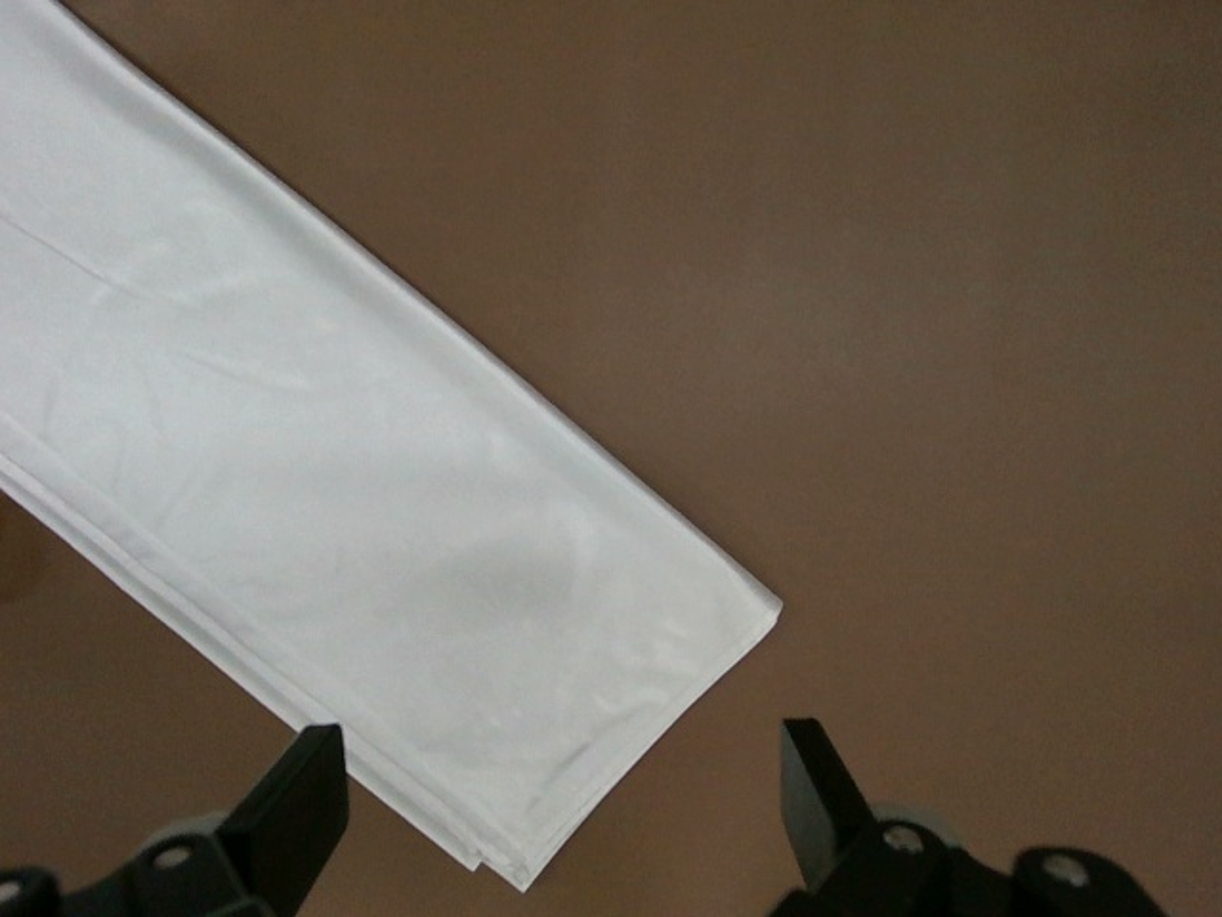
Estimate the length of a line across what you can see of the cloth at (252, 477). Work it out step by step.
Actual size ~ 36.3 cm
Opposite edges: (145, 608), (408, 287)
Size in the image = sqrt((408 - 145)**2 + (608 - 287)**2) = 415 px
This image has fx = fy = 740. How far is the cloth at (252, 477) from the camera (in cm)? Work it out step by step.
Distance = focal length * actual size / size in the image = 740 * 36.3 / 415 = 64.7 cm
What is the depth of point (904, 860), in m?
0.10
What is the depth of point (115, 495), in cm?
64.1
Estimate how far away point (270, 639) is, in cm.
64.5
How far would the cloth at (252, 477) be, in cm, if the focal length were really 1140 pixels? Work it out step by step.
Distance = focal length * actual size / size in the image = 1140 * 36.3 / 415 = 99.7 cm
